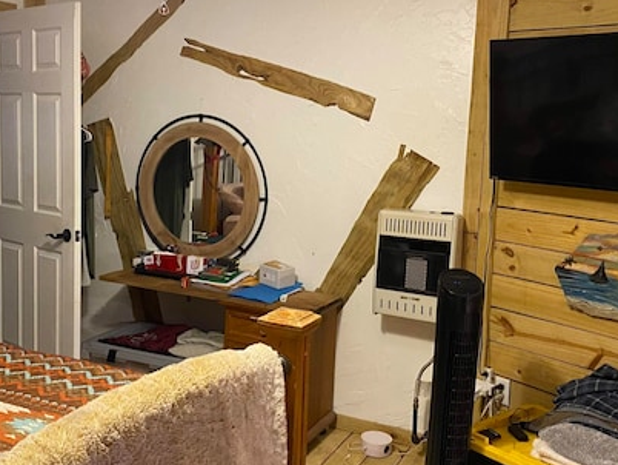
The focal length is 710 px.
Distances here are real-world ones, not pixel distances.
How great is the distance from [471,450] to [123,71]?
2.66 m

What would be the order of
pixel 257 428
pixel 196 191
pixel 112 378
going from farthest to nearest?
pixel 196 191 → pixel 112 378 → pixel 257 428

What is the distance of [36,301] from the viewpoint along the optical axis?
3587mm

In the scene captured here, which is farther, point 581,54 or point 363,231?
point 363,231

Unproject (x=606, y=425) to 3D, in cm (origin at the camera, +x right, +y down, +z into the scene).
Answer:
(101, 66, 252)

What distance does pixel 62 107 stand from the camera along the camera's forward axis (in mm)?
3318

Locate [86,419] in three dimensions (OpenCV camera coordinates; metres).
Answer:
(-0.38, 0.32, 1.18)

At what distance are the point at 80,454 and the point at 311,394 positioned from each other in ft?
7.24

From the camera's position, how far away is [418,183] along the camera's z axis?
3270 millimetres

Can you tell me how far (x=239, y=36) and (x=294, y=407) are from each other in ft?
7.47

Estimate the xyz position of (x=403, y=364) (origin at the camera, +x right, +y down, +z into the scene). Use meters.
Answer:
(0.44, 0.62, 3.40)

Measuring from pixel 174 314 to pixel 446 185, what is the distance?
5.63ft

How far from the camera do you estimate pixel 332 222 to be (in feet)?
11.4

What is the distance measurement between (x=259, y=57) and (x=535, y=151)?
147cm

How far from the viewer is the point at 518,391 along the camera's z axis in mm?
3068

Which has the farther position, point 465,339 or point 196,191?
point 196,191

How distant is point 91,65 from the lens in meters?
3.98

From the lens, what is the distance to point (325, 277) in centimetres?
353

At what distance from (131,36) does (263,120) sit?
3.19ft

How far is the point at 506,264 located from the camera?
10.0ft

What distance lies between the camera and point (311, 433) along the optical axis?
3327mm

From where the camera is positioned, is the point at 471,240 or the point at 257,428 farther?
the point at 471,240

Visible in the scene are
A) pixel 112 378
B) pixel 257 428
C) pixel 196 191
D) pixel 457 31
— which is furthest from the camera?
pixel 196 191
